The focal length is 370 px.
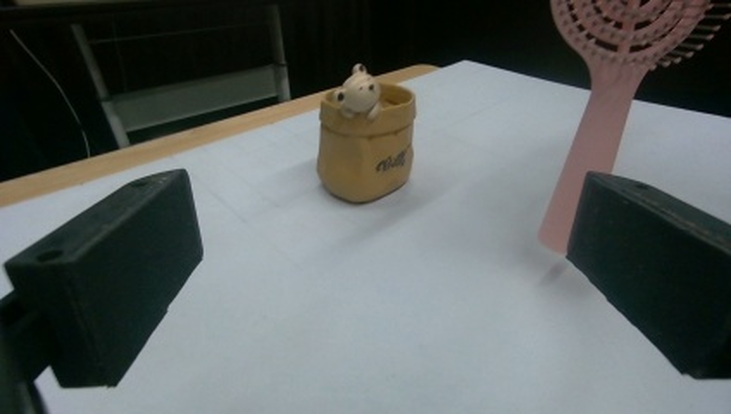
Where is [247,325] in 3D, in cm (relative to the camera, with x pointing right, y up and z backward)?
(-6.6, -6.7, -20.9)

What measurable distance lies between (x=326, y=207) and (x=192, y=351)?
0.477 ft

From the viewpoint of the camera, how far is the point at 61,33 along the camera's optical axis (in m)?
1.212

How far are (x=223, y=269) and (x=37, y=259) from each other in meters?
0.200

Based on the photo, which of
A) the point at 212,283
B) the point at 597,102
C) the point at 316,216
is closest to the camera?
the point at 597,102

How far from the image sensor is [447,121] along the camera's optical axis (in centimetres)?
45.5

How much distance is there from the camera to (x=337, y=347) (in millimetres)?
198

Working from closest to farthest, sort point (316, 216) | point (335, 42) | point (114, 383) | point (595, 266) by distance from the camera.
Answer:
point (114, 383), point (595, 266), point (316, 216), point (335, 42)

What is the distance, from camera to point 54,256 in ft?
0.180

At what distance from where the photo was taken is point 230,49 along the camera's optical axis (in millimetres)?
1602

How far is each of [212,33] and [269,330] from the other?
1650 millimetres

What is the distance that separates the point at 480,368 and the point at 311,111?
376 mm

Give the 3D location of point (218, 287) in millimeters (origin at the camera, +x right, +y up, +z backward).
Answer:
(-91, -50, -232)

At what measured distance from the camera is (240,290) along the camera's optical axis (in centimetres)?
23.1

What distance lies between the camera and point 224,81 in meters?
1.643

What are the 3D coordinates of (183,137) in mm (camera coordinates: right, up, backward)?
(-220, 85, -453)

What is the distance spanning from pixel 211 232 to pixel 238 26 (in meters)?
1.588

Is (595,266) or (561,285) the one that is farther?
(561,285)

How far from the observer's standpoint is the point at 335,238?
0.272 metres

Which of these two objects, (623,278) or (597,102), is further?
(597,102)

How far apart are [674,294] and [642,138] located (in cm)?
45.8

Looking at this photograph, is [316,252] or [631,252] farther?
[316,252]

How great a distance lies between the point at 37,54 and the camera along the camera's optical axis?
1.201m
